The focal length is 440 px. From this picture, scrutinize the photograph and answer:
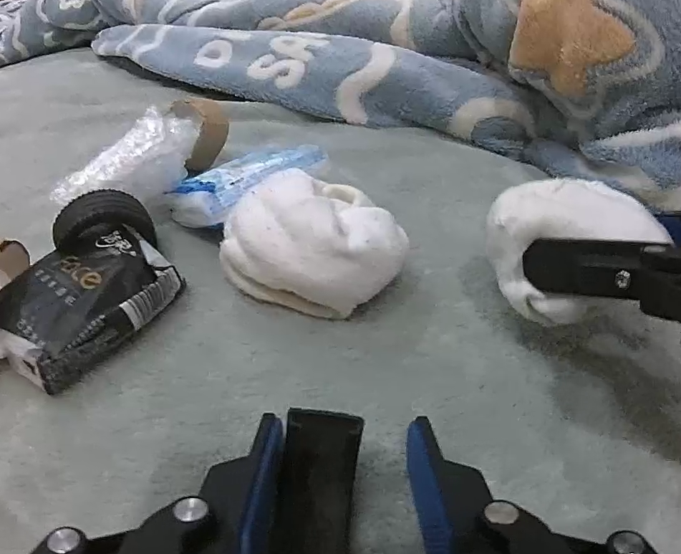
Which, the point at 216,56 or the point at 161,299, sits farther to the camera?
the point at 216,56

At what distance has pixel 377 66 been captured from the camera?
32.4 centimetres

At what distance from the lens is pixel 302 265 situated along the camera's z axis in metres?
0.15

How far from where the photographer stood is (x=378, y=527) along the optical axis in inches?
4.08

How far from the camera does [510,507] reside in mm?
73

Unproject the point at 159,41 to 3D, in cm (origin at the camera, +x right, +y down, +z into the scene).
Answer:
(-20.3, -27.1, 41.9)

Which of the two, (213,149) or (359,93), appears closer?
(213,149)

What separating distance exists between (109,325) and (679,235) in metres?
0.23

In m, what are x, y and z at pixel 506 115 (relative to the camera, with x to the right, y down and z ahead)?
(0.130, -0.130, 0.316)

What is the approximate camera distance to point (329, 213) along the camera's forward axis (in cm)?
15.5

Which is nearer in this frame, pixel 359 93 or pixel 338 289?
pixel 338 289

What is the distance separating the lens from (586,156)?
272 millimetres

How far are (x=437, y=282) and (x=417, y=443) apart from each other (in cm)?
9.8

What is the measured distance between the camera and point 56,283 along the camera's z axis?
140 millimetres

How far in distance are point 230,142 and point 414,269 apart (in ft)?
0.58

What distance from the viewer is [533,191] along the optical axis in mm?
150

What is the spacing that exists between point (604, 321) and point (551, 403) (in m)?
0.07

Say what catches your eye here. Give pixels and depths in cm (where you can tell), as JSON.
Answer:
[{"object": "blue-white pack", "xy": [248, 179]}, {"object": "black wheel", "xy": [104, 215], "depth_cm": 16.3}, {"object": "fluffy blue blanket", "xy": [419, 57], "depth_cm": 32.6}, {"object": "black packet", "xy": [83, 308], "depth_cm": 13.4}, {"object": "sock", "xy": [556, 215], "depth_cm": 13.8}, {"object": "grey-green bedspread", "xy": [491, 387], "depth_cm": 14.5}]
